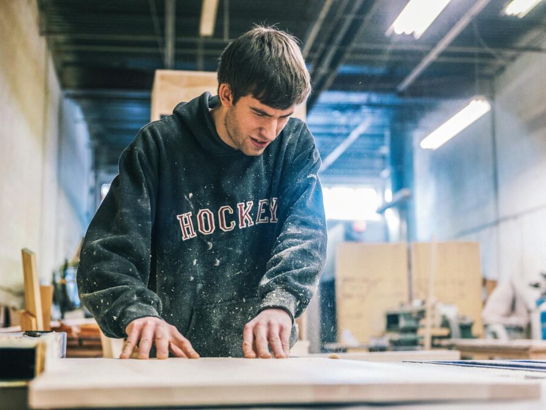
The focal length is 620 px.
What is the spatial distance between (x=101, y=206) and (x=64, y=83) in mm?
7482

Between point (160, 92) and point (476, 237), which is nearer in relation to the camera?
point (160, 92)

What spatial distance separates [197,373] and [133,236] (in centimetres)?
66

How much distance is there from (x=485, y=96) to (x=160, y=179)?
6.38 meters

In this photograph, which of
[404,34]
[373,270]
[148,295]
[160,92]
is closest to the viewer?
[148,295]

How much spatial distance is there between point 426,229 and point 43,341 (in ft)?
34.6

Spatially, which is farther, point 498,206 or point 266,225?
point 498,206

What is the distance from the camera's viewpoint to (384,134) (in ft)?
37.2

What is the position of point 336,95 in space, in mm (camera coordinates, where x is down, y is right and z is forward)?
(-1573, 909, 8941)

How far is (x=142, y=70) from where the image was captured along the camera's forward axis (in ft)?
25.4

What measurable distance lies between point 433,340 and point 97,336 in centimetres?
407

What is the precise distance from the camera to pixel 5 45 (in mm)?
4774

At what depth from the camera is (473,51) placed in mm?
6997

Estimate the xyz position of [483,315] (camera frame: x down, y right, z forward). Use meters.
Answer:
(1.32, 2.51, 7.40)

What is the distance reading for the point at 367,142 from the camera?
1188 cm

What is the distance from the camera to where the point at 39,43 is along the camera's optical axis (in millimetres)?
6427

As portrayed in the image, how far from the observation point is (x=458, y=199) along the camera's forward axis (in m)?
9.41

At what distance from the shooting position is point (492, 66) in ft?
23.4

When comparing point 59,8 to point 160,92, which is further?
point 59,8

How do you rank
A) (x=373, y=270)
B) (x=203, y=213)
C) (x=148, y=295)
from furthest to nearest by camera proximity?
(x=373, y=270) > (x=203, y=213) > (x=148, y=295)

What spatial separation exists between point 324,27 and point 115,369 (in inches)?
256

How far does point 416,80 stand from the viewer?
8.16m

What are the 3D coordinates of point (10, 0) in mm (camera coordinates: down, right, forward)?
(-1627, -2095, 4895)
